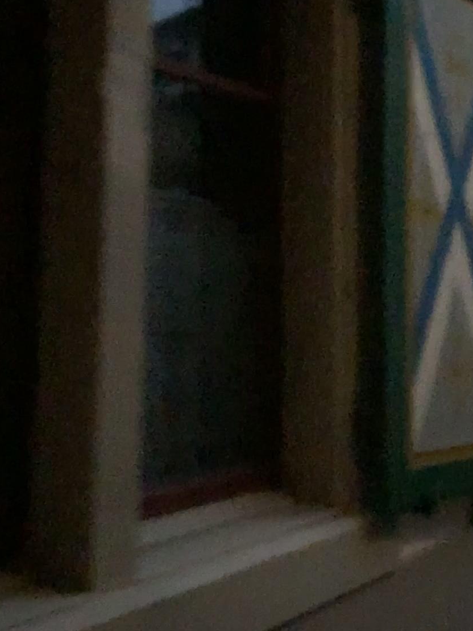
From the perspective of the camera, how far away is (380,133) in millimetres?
2329

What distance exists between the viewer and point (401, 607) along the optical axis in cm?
249

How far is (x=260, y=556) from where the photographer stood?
1951mm

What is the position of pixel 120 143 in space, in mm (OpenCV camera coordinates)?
(-211, -312, 1651)

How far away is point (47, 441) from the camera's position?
1690 mm

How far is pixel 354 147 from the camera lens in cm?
232

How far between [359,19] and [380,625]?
1.53m

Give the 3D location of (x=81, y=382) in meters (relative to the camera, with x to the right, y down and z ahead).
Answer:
(-0.27, 0.12, 1.66)

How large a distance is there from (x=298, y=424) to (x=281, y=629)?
0.49m

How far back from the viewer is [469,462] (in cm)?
261

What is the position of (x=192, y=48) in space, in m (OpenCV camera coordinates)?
(-0.13, -0.78, 2.65)

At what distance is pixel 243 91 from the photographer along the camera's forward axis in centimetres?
241

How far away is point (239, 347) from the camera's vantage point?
2381mm

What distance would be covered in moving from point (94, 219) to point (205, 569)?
0.70 meters

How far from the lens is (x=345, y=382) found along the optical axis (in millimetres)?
2292
